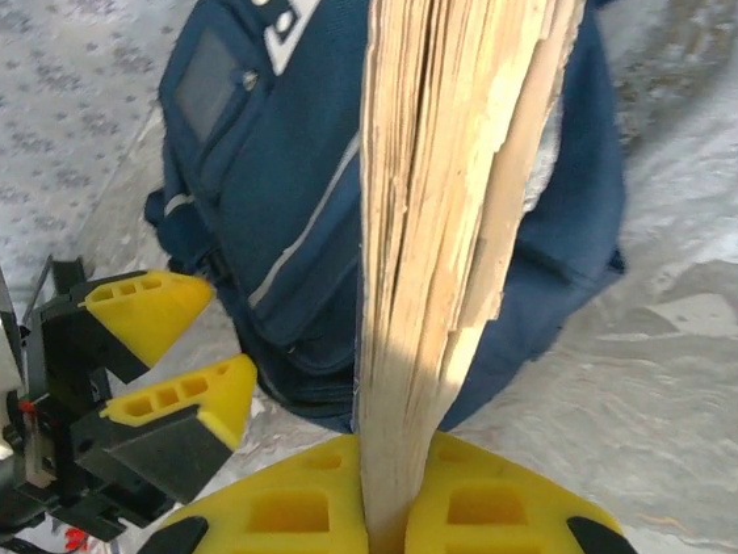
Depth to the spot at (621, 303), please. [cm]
~25.9 cm

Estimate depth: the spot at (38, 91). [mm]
~614 mm

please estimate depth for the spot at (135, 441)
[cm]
~18.3 cm

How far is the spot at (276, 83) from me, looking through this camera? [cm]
~36.6 cm

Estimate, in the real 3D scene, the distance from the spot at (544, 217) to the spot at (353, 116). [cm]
~12.5 cm

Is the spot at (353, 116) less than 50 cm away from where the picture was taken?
Yes

